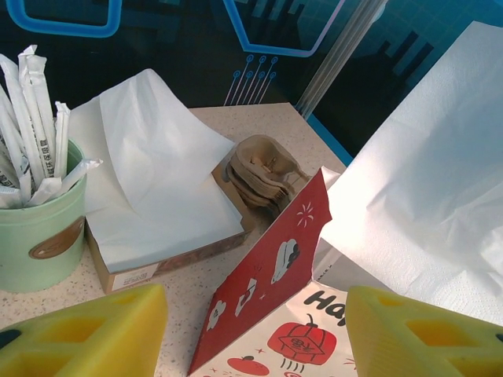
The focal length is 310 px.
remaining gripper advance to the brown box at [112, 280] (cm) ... 18.7
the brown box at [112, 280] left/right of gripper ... left
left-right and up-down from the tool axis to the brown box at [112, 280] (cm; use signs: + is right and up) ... (-16.1, -17.6)
